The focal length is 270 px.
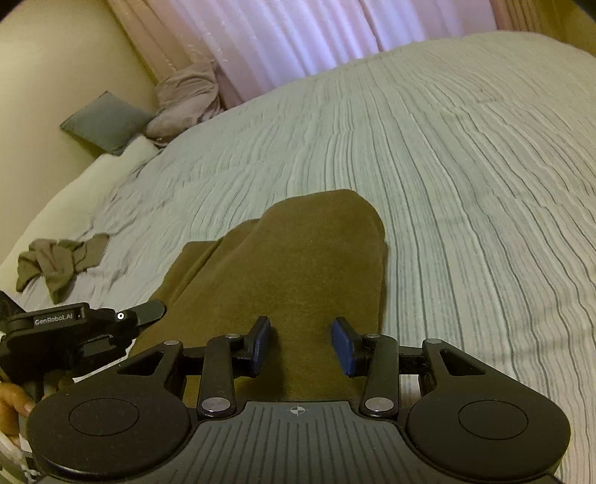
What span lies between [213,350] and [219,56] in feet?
4.827

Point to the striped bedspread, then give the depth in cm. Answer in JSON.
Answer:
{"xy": [465, 167], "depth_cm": 24.3}

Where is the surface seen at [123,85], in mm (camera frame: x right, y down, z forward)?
(-1066, -1035, 1290)

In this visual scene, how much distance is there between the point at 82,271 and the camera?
1.695ft

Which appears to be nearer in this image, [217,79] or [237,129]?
[237,129]

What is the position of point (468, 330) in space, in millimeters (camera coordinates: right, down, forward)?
(115, 54, 143)

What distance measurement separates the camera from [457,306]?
15.9 centimetres

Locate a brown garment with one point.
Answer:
(291, 268)

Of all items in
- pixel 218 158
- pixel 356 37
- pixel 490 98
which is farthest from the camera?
pixel 356 37

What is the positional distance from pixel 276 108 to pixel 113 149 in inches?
38.85

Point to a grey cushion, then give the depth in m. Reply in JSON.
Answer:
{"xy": [108, 123], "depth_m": 1.152}

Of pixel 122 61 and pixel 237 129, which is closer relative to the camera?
pixel 237 129

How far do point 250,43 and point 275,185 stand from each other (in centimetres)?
110.6

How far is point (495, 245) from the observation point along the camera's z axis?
6.71 inches

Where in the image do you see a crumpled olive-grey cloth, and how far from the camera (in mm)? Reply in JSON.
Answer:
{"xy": [60, 264], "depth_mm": 481}

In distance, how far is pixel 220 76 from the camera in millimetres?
1198

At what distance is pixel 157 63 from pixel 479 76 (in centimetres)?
160.7

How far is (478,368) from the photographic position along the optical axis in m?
0.061

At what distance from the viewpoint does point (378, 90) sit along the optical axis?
515 millimetres

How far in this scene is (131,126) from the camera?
4.077ft

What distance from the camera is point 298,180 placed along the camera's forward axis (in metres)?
0.373
